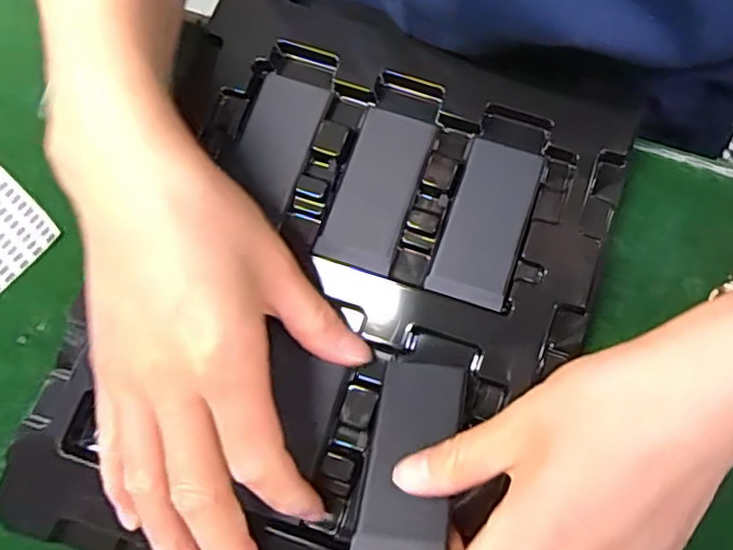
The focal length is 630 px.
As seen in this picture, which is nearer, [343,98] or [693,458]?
[693,458]

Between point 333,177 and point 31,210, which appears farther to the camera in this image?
point 31,210

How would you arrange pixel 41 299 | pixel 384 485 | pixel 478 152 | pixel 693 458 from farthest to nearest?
pixel 41 299
pixel 478 152
pixel 384 485
pixel 693 458

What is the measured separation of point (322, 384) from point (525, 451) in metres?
0.10

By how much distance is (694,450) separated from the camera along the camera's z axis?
0.20 m

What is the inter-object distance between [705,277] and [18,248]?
32.7 cm

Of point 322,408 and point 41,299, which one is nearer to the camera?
point 322,408

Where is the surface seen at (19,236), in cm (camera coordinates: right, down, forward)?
(-16.3, -2.1, 34.2)

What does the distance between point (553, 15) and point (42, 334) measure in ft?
0.90

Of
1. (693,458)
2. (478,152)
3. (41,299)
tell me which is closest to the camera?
(693,458)

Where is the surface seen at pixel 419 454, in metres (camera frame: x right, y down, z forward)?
(0.024, 0.070, 0.259)

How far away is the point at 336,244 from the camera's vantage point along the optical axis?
11.81 inches

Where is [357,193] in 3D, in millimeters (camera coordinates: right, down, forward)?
(-2, -39, 302)

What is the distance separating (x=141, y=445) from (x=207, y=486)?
0.097ft

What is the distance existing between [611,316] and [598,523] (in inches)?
4.15

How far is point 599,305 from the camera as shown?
11.10 inches

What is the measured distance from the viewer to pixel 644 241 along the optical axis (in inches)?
11.17

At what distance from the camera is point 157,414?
0.26 metres

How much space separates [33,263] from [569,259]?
0.26 m

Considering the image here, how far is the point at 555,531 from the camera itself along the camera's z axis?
203 mm

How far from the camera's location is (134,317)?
25.0cm

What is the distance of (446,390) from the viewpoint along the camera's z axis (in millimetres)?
278

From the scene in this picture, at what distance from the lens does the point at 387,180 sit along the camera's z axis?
11.86 inches
